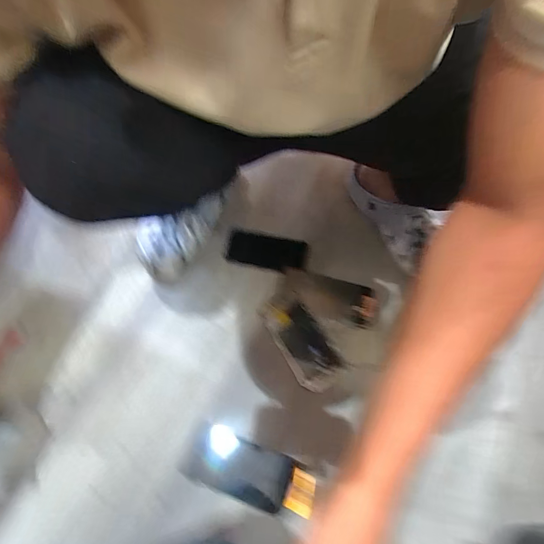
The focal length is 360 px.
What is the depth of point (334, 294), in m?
0.605
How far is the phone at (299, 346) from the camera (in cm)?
58.8
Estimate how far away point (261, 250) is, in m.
0.648
